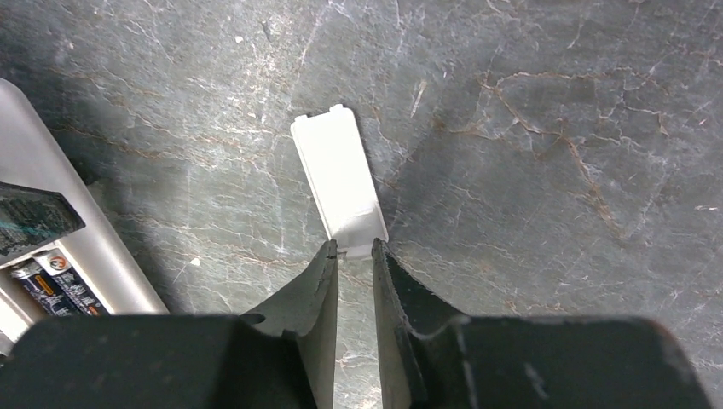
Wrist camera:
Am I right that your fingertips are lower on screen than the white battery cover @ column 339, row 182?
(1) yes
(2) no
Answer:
1
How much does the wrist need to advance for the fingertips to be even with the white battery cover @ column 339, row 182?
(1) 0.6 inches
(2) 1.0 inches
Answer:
1
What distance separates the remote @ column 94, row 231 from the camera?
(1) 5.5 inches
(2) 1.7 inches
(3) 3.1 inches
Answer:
1
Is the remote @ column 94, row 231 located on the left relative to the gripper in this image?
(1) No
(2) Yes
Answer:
2
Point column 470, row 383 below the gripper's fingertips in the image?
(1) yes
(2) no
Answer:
1
